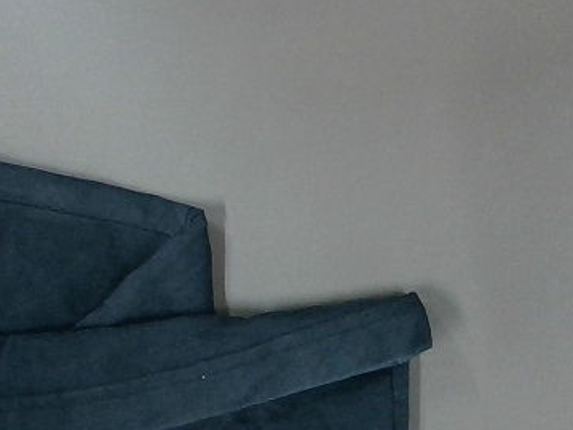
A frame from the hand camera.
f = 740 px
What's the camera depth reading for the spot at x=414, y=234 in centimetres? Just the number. 31.0
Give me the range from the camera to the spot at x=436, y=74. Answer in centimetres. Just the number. 31.8
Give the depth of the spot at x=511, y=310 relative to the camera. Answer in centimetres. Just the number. 30.4
